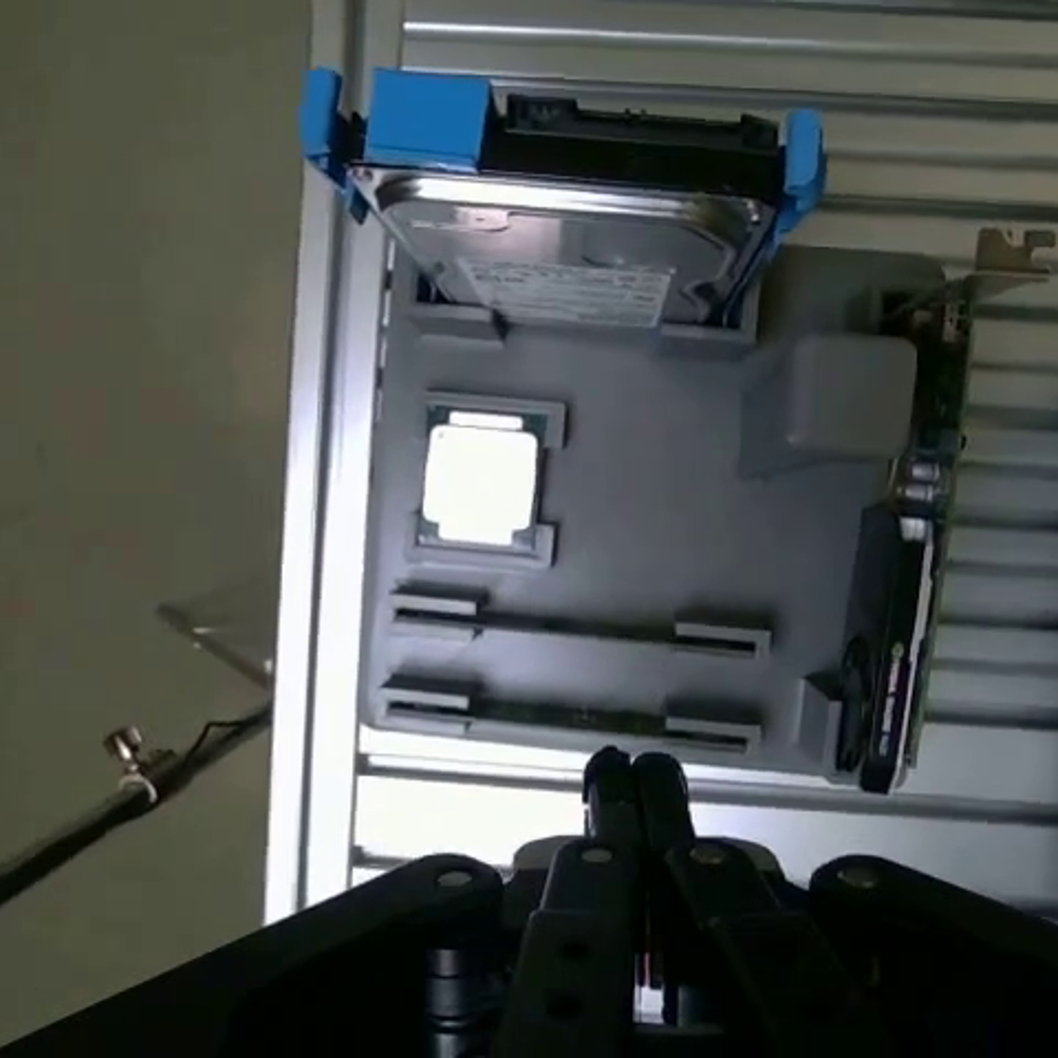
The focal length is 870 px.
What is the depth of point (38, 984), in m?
1.303
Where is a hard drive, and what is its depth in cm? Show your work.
Position in the image: (543, 210)
Edge pixels: (340, 183), (787, 229)
Apparent size = √((787 - 340)² + (229 - 183)²) = 449 px
Physical size ≈ 11.0 cm
Distance from the camera = focal length × physical size / apparent size = 870 × 11.0 / 449 = 21.3 cm
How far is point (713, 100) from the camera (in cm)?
34.6
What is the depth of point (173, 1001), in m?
0.079
